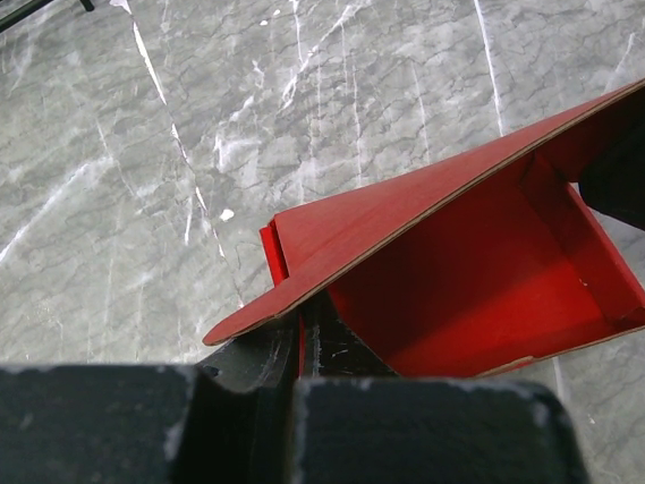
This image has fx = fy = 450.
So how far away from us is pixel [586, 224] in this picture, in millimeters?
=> I'd estimate 172 mm.
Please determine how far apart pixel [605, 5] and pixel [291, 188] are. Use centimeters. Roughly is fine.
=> Approximately 22 cm.
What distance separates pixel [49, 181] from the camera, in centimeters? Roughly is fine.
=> Somewhere near 22 cm.
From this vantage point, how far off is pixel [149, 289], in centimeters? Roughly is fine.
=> It's roughly 20 cm from the lens.
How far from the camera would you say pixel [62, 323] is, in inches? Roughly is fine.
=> Roughly 8 in from the viewpoint.
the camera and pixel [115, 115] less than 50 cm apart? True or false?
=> true
